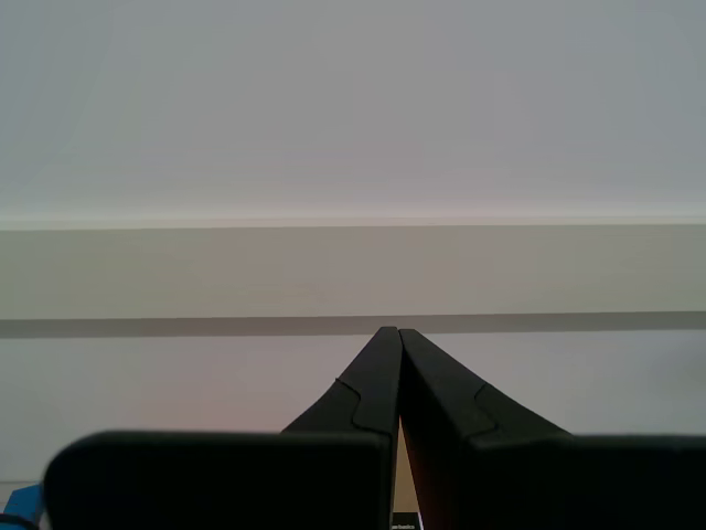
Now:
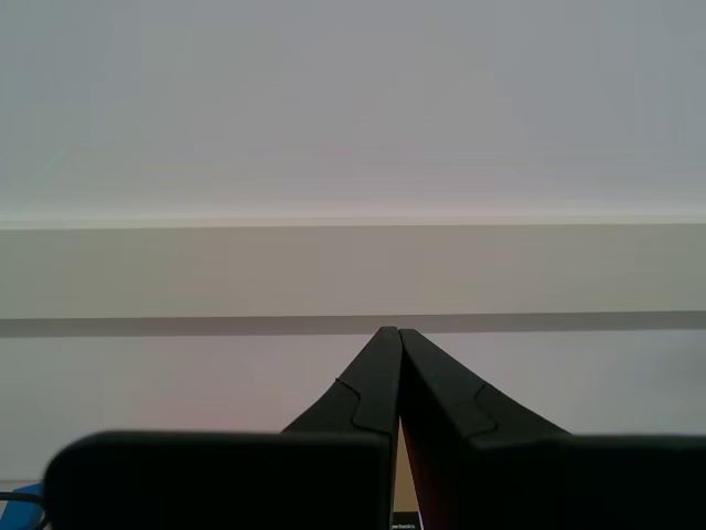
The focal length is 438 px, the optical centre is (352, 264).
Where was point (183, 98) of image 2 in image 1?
[130, 39]
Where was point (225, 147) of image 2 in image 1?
[180, 88]
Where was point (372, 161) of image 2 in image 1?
[331, 91]
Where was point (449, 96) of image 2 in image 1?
[403, 14]
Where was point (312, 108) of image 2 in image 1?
[264, 39]
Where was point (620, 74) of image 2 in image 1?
out of view
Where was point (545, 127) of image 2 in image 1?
[503, 39]
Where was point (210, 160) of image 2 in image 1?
[166, 104]
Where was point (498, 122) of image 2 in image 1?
[455, 37]
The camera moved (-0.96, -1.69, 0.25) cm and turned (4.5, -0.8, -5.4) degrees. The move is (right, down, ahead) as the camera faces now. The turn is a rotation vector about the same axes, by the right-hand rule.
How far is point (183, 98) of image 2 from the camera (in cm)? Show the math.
Same point in image 1: (130, 39)
Lens distortion: small
With the camera's turn undone = (130, 39) rotated by (-4.5, 0.8, 5.4) degrees = (165, 64)
Parallax in y = 64 − 98 = -34 px
Pixels from centre = 64 − 264 = -200 px
Depth = (focal length × move down − pixels from centre × move ahead) ÷ parallax = (438 × (-1.69) − (-200) × 0.25) ÷ (-34) = (-740.22 − (-50)) ÷ (-34) = -690.22 ÷ (-34) = 20.3 cm
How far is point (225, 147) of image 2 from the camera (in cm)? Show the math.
Same point in image 1: (180, 88)
Lens distortion: small
With the camera's turn undone = (180, 88) rotated by (-4.5, 0.8, 5.4) degrees = (207, 113)
Parallax in y = 113 − 147 = -34 px
Pixels from centre = 113 − 264 = -151 px
Depth = (focal length × move down − pixels from centre × move ahead) ÷ parallax = (438 × (-1.69) − (-151) × 0.25) ÷ (-34) = (-740.22 − (-37.75)) ÷ (-34) = -702.47 ÷ (-34) = 20.7 cm
